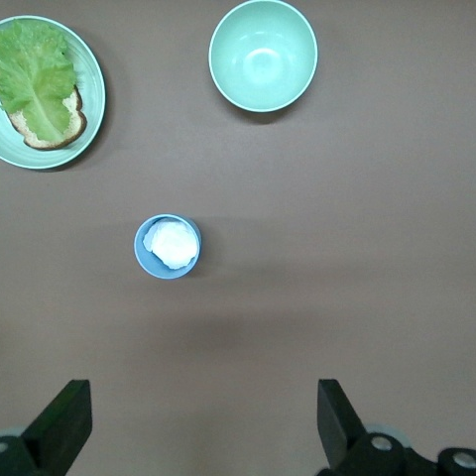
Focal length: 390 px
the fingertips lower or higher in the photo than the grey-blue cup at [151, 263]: Lower.
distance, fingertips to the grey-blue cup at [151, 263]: 36.3cm.
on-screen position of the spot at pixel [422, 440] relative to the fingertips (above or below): Below.
